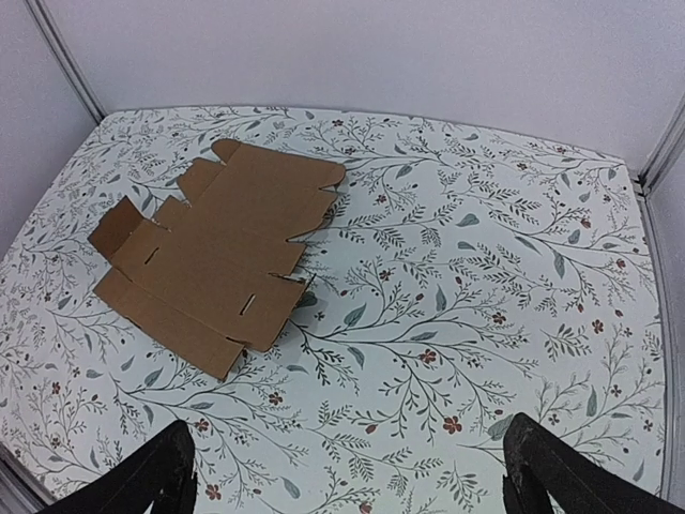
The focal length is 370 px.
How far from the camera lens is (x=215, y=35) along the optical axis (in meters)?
0.518

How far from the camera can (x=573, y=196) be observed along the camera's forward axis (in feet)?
1.468

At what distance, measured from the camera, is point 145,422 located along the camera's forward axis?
345mm

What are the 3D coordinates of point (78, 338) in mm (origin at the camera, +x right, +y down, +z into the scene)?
(-373, 118, 409)

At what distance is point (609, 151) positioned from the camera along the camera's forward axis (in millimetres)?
483

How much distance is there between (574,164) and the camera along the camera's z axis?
479mm

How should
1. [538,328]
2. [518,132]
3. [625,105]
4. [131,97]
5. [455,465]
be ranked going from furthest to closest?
[131,97] → [518,132] → [625,105] → [538,328] → [455,465]

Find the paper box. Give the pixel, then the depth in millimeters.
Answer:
(213, 252), 456 millimeters

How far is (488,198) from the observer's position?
0.459 metres

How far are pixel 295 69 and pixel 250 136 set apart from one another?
13.7 cm

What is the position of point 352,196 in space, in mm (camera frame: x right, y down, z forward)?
(11, -77, 483)

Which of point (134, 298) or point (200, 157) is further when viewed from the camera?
point (200, 157)

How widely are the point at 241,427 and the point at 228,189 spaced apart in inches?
13.17

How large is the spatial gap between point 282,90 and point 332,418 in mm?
527

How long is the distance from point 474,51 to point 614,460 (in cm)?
53.9

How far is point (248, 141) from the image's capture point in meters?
0.574

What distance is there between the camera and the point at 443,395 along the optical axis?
33.7 centimetres

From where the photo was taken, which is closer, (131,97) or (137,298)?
(137,298)
